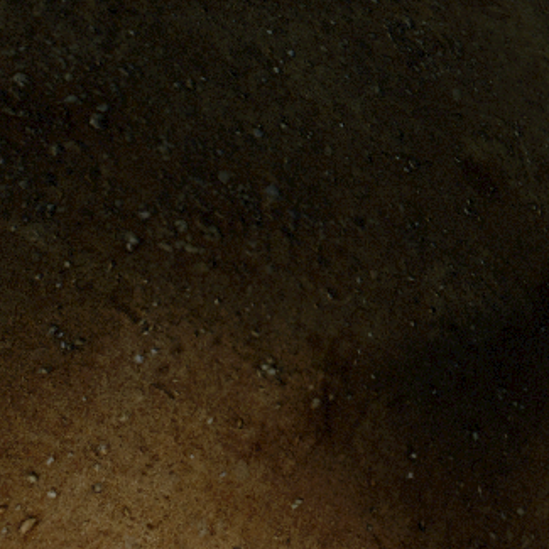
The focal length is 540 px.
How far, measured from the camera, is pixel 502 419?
4.27m

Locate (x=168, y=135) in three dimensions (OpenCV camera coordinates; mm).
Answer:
(-808, -1088, 4301)

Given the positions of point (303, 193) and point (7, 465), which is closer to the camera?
point (7, 465)

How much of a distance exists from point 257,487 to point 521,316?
2.86 metres

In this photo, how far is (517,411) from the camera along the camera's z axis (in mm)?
4366

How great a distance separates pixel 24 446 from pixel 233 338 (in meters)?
1.36

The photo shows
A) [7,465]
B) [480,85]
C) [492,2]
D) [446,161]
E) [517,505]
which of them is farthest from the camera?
[492,2]

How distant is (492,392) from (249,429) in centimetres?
209

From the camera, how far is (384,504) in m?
3.73

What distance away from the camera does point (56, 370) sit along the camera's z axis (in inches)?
136

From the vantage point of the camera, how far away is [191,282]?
12.9 feet

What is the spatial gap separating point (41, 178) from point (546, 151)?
5252mm

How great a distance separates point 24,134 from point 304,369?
2.56m

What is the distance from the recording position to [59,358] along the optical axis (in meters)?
3.48

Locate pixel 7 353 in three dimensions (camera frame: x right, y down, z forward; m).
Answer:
(-1.54, 0.46, 3.40)

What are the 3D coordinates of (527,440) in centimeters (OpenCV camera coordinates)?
(208, 135, 426)

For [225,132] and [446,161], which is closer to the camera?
[225,132]

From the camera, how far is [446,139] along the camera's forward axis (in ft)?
17.9

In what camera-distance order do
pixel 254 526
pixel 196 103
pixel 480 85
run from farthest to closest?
pixel 480 85
pixel 196 103
pixel 254 526

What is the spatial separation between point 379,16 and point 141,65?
9.74 feet

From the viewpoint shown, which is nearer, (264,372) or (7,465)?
(7,465)

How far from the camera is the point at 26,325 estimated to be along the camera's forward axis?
3494 mm

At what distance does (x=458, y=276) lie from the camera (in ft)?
15.5
